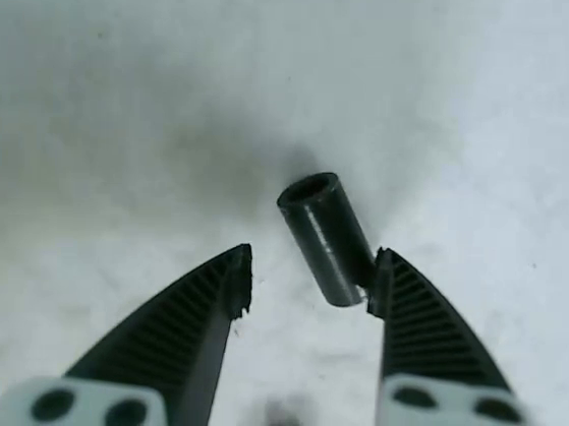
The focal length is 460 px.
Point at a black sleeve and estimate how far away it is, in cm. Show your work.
Location: (324, 233)
Edges: (301, 179), (362, 300)
Size in pixels = √((362 − 301)² + (300 − 179)²) = 136 px
Actual size ≈ 3.5 cm
Distance from the camera = focal length × actual size / size in pixels = 460 × 3.5 / 136 = 11.8 cm
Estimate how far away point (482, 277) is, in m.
0.141
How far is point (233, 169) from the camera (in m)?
0.121
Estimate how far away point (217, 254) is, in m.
0.128
